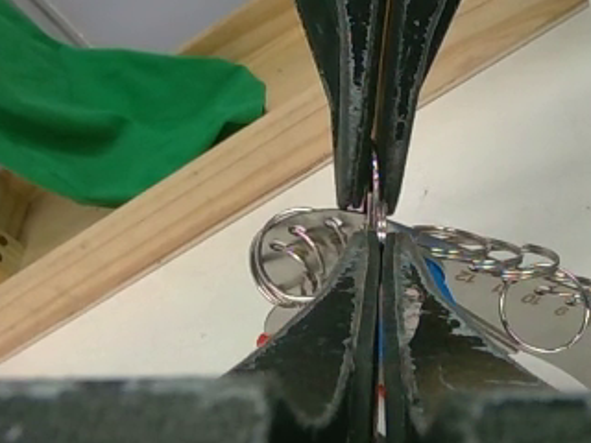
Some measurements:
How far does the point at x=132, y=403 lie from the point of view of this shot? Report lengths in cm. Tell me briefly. The range from the camera to the point at x=132, y=403 is 3.5 centimeters.
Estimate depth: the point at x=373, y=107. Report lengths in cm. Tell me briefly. The point at x=373, y=107 appears at a camera distance of 15.6 centimeters.
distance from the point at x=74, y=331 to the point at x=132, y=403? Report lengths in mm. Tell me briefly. Taking depth into account, the point at x=74, y=331 and the point at x=132, y=403 are 567 millimeters apart.
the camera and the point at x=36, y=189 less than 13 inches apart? nope
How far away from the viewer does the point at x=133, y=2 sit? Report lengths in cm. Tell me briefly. In camera coordinates, the point at x=133, y=2 has a depth of 84.5 centimeters.
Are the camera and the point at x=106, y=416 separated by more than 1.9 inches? nope
